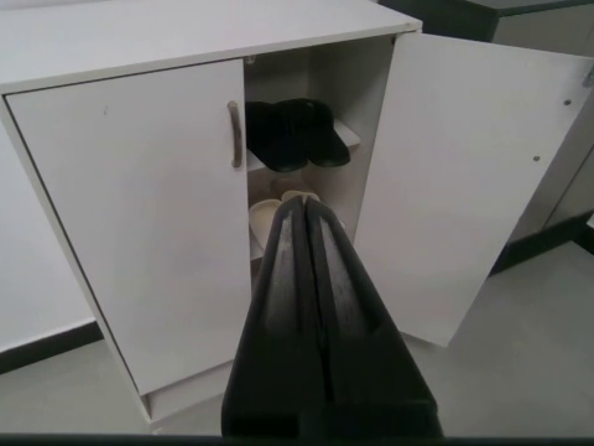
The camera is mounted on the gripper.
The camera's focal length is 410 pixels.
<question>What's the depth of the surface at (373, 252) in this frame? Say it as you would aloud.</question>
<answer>Seventy-nine centimetres.</answer>
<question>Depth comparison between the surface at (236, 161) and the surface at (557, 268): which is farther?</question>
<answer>The surface at (557, 268).</answer>
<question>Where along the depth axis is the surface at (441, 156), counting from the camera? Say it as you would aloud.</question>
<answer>Sixty-three centimetres.</answer>
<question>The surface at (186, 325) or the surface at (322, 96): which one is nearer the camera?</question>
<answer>The surface at (186, 325).</answer>
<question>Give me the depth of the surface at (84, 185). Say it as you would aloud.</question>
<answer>Forty-four centimetres.</answer>
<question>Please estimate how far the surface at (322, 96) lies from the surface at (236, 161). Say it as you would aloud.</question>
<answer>Thirty-five centimetres.</answer>
